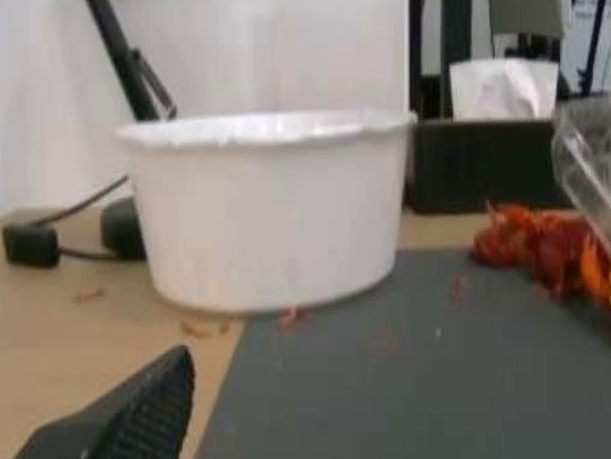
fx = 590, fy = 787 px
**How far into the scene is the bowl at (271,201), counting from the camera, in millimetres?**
373 millimetres

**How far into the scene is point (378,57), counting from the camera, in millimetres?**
702 millimetres

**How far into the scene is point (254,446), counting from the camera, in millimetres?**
261 millimetres

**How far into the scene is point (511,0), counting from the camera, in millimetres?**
1438 millimetres

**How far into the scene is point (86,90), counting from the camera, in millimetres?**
772 millimetres

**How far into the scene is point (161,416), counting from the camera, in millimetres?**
108 millimetres

